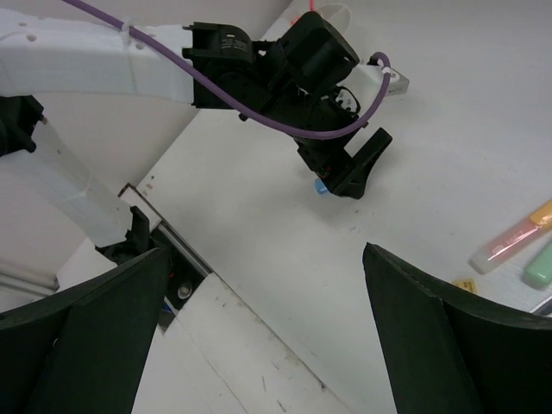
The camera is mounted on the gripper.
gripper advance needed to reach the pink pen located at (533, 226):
13.7cm
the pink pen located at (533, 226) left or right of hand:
Right
